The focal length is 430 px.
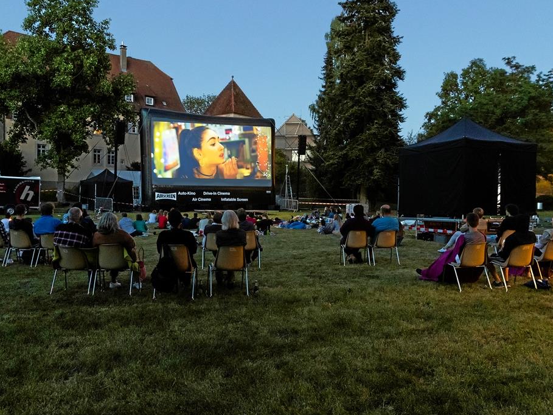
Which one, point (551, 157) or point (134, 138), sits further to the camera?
point (134, 138)

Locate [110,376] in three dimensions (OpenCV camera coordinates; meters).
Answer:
(-1.21, 1.23, 3.11)

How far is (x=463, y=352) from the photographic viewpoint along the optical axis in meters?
3.70

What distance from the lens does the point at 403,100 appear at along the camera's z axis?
97.3ft

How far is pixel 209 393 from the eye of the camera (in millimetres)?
2866

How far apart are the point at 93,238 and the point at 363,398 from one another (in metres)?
4.23

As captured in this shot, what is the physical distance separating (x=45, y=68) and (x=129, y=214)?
12004 millimetres

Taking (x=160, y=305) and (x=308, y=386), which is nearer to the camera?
(x=308, y=386)

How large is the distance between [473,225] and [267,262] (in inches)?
153

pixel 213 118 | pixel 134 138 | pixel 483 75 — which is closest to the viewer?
pixel 213 118

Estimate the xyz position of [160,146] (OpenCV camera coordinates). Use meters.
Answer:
(-4.51, -2.34, 16.66)

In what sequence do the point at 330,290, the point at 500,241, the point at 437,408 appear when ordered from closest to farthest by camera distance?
the point at 437,408, the point at 330,290, the point at 500,241

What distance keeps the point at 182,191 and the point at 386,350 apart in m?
14.1

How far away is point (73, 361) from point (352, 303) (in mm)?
3182

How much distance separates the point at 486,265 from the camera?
21.5ft

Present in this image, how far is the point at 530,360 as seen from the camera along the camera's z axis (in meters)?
3.53

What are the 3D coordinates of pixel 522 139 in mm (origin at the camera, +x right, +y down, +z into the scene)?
(14318, -3946, 25895)

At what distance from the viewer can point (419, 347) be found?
377 centimetres

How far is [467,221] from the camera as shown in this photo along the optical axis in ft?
21.1

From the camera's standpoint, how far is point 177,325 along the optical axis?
14.2 feet

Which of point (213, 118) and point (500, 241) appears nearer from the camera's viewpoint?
point (500, 241)

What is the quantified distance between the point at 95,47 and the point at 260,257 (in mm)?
24802

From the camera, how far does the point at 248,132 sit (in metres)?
18.3
